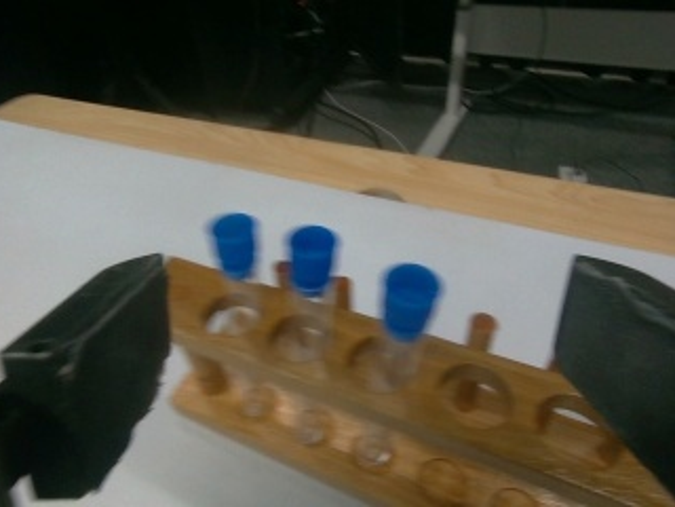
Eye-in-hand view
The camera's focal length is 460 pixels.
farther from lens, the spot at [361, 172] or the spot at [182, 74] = The spot at [182, 74].
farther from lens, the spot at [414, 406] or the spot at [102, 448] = The spot at [414, 406].
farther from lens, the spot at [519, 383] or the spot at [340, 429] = The spot at [340, 429].
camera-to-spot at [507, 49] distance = 150.4 centimetres.
